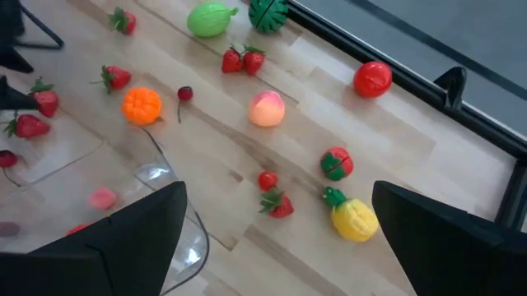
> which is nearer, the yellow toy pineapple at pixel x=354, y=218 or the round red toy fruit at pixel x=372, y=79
the yellow toy pineapple
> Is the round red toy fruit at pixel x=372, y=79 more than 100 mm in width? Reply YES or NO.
NO
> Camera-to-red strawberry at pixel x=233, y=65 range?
408 mm
